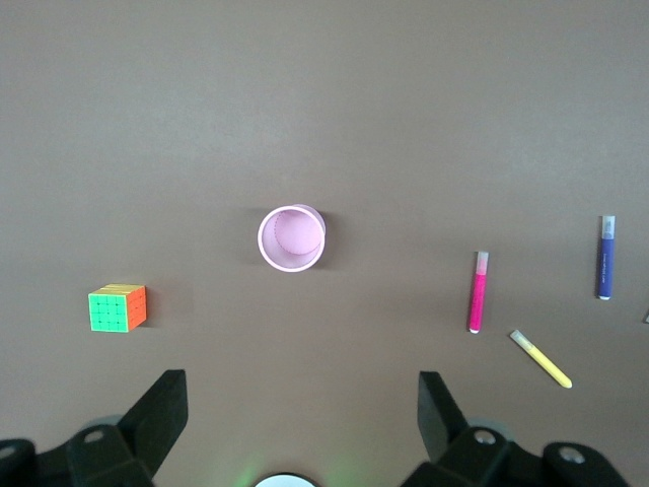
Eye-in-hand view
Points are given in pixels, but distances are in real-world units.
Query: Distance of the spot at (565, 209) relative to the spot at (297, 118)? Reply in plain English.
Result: It comes to 0.435 metres.
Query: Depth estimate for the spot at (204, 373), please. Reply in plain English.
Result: I'd say 0.674 metres.
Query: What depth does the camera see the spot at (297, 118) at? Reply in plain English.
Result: The spot at (297, 118) sits about 0.597 metres away.
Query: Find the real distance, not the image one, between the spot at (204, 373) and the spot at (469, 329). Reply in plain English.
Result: Somewhere around 0.452 metres.
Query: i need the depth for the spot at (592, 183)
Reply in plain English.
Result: Somewhere near 0.593 metres.
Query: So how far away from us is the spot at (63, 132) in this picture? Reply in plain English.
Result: Looks like 0.616 metres.
